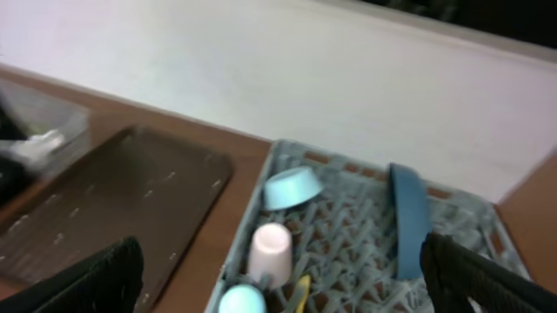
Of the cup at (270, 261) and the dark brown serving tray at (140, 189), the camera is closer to the cup.
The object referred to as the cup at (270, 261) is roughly 104 millimetres long.
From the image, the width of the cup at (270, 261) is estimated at 66 millimetres.
